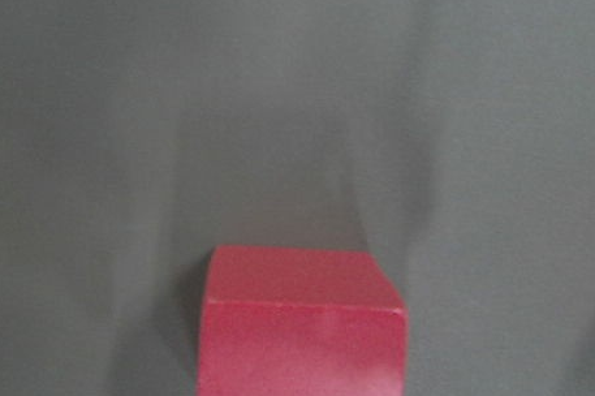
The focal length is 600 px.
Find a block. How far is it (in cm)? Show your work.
Position in the image: (305, 326)
Edge pixels: (201, 337), (405, 347)
Span in the image = √((405 - 201)² + (347 - 337)²) = 204 px
Real span ≈ 4.6 cm
Depth = focal length × real span / span in the image = 600 × 4.6 / 204 = 13.5 cm
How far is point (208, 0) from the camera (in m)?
0.174
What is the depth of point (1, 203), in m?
0.177
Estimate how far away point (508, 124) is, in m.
0.177
